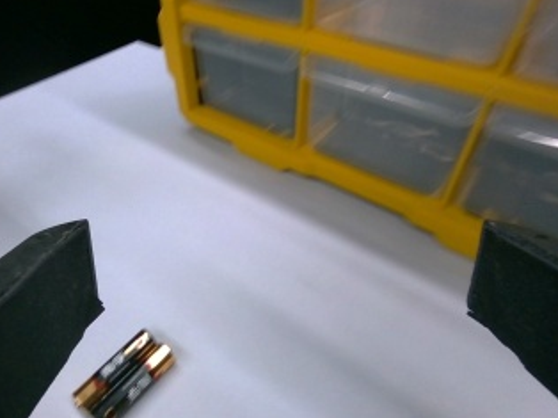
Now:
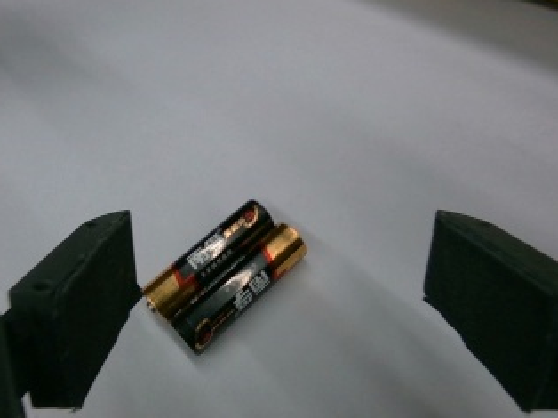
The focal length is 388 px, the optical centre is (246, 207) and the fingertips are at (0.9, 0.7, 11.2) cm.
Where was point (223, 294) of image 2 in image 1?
[122, 391]
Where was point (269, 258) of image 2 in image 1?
[151, 366]
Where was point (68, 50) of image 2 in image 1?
[21, 217]
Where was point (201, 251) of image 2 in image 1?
[110, 365]
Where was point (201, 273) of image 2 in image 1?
[109, 379]
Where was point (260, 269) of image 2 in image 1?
[146, 373]
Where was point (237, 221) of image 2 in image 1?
[133, 343]
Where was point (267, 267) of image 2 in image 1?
[150, 372]
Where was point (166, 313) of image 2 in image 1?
[87, 407]
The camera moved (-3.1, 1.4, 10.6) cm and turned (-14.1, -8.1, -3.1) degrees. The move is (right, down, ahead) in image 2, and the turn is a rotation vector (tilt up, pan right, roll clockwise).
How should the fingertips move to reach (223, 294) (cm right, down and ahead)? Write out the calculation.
Match in image 1: (122, 391)
Lens distortion: small
With the camera's turn undone = (122, 391) rotated by (14.1, 8.1, 3.1) degrees = (181, 276)
Shift in x = 181 - 223 = -42 px
Pixels from centre = 181 - 246 = -65 px
Depth = (focal length * move right - pixels from centre * move ahead) / shift = (388 * (-3.1) - (-65) * 10.6) / (-42) = (-1202.8 - (-689)) / (-42) = -513.8 / (-42) = 12.2 cm
Right of the camera = (x - centre x) * depth / focal length = (223 - 246) * 12.2 / 388 = -0.7 cm
Down from the camera = (y - centre y) * depth / focal length = (294 - 207) * 12.2 / 388 = 2.7 cm
From the fingertips = (right, down, depth) - fingertips = (-0.7, 2.7, 12.2) - (0.9, 0.7, 11.2) = (-1.6, 2.0, 1.0) cm
Between the fingers? no
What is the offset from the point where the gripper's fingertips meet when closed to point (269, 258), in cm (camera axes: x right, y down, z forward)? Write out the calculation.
Match in image 1: (151, 366)
Lens distortion: small
With the camera's turn undone = (151, 366) rotated by (14.1, 8.1, 3.1) degrees = (207, 257)
Shift in x = 207 - 269 = -62 px
Pixels from centre = 207 - 246 = -39 px
Depth = (focal length * move right - pixels from centre * move ahead) / shift = (388 * (-3.1) - (-39) * 10.6) / (-62) = (-1202.8 - (-413.4)) / (-62) = -789.4 / (-62) = 12.7 cm
Right of the camera = (x - centre x) * depth / focal length = (269 - 246) * 12.7 / 388 = 0.8 cm
Down from the camera = (y - centre y) * depth / focal length = (258 - 207) * 12.7 / 388 = 1.7 cm
From the fingertips = (right, down, depth) - fingertips = (0.8, 1.7, 12.7) - (0.9, 0.7, 11.2) = (-0.1, 1.0, 1.5) cm
Between the fingers? maybe
